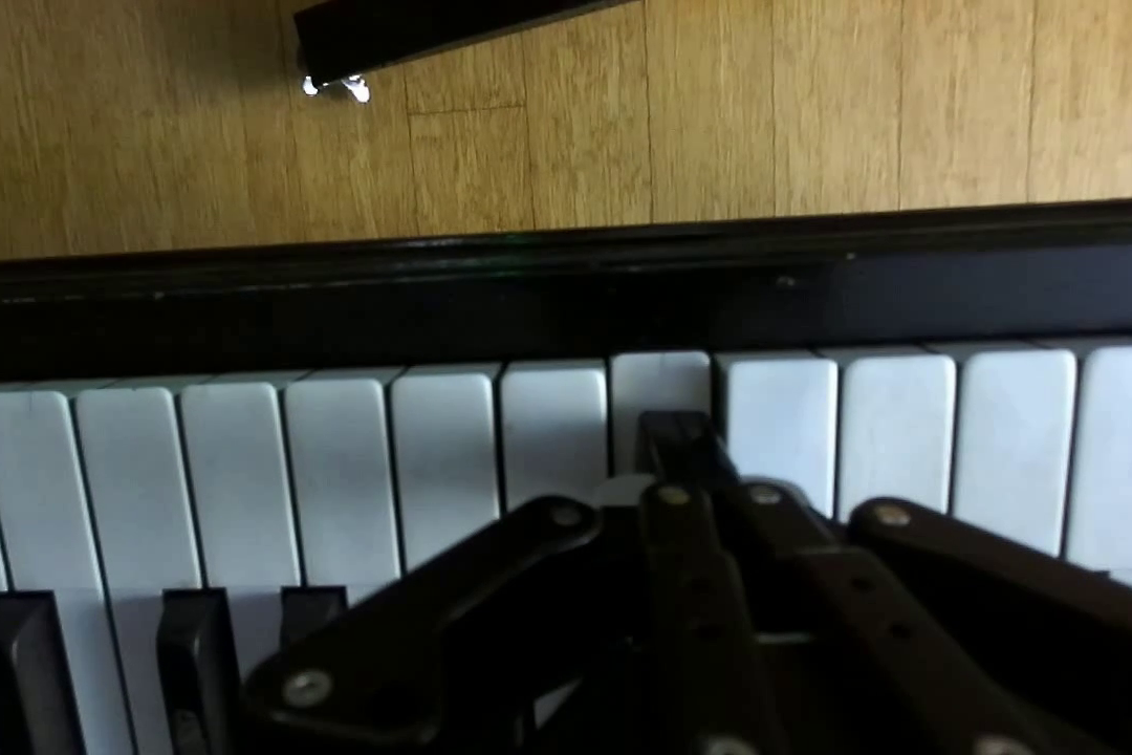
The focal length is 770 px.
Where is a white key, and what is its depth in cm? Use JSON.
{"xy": [442, 394], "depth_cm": 16.5}
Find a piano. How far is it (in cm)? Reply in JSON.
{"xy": [223, 426], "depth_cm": 16.9}
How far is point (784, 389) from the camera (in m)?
0.159
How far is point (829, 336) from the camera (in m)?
0.172
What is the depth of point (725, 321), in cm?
17.2
